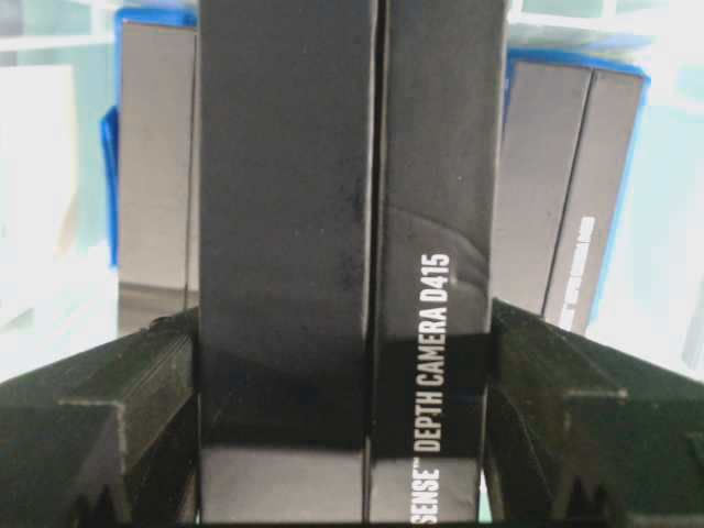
camera-to-pixel column 325, row 480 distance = 12.6 cm
distance from camera to pixel column 538, row 45 = 29.2 cm
sensor-to-pixel column 293, row 429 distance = 12.4 cm
pixel column 293, row 429 to pixel column 220, row 472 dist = 1.5 cm
point-to-point distance pixel column 538, row 45–pixel column 158, row 169 = 16.6 cm
pixel column 158, row 169 depth from viewpoint = 30.5 cm
which nearer pixel column 106, row 197 or pixel column 557, row 166 = pixel column 557, row 166
